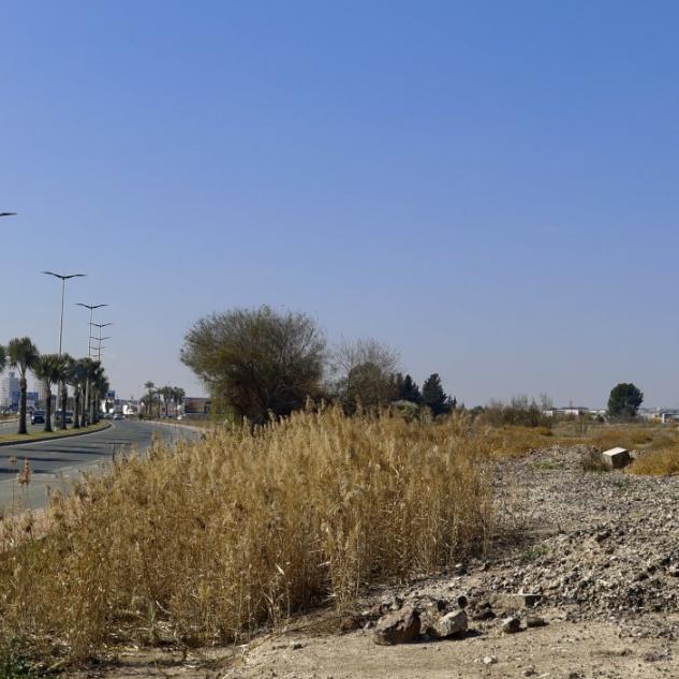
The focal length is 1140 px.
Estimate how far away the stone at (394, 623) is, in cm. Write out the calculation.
Opposite edges: (374, 627), (421, 627)
Real span: about 33.9 cm
Span in the image = 421 - 374 = 47 px
Depth = focal length * real span / span in the image = 1140 * 33.9 / 47 = 822.3 cm
